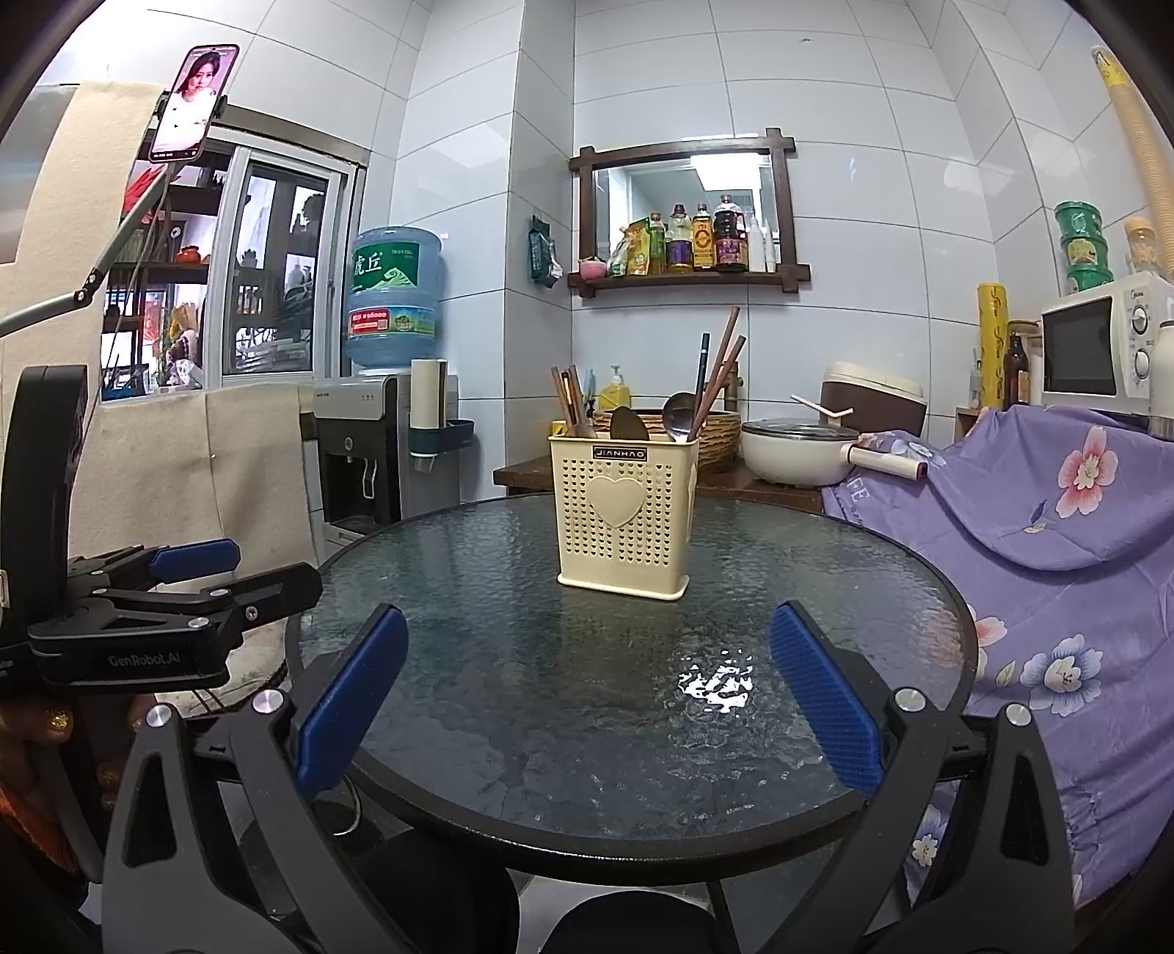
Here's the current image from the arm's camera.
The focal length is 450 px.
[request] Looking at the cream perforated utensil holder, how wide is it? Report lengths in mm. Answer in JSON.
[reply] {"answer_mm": 133}
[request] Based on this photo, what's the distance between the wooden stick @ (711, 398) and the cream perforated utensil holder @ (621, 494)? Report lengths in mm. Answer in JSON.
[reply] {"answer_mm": 126}
